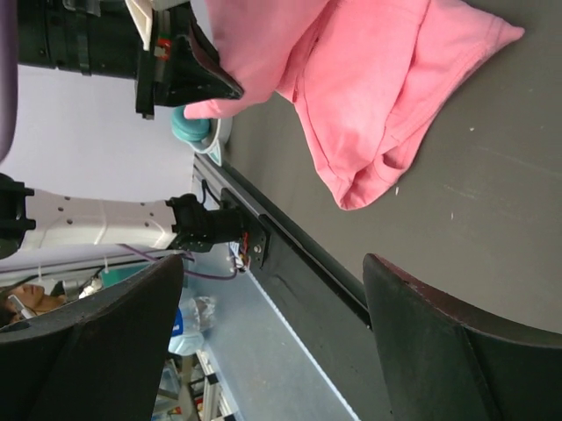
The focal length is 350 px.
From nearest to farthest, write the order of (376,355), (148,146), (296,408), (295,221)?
(376,355), (295,221), (296,408), (148,146)

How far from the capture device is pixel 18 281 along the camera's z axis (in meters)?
0.772

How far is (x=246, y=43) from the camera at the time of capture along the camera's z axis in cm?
31.2

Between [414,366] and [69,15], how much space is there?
11.20 inches

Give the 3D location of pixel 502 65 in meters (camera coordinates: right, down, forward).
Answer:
(0.159, -0.106, 0.243)

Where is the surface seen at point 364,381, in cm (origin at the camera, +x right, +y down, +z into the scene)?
(9.8, 19.6, 39.8)

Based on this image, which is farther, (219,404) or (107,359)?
(219,404)

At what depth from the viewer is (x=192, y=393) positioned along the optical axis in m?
2.995

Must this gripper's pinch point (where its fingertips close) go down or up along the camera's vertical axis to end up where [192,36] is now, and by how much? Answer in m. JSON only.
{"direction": "up", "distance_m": 0.155}

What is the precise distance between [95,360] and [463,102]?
0.295 m

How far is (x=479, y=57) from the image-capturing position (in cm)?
23.7

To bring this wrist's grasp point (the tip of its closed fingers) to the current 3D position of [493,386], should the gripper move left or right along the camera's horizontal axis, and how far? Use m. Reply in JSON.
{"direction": "right", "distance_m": 0.042}

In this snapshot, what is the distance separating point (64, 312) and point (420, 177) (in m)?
0.297

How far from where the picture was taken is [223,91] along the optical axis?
33.1 centimetres

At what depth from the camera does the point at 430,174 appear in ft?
0.993

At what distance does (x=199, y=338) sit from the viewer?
90.6 centimetres

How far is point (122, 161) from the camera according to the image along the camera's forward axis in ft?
2.619

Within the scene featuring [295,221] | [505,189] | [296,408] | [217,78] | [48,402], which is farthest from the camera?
[296,408]

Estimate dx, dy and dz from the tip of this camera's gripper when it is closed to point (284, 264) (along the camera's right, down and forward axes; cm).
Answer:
(0.9, 5.9, 38.4)

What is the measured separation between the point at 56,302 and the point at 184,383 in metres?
1.876

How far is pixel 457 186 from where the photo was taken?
0.283 metres

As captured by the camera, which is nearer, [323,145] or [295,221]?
[323,145]

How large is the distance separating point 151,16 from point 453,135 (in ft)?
0.798

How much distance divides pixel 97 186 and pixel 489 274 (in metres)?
0.800

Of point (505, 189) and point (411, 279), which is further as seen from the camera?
point (505, 189)

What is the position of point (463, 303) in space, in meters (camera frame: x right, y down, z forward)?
(0.049, 0.024, 0.091)

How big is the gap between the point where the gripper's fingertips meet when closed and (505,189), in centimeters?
20.1
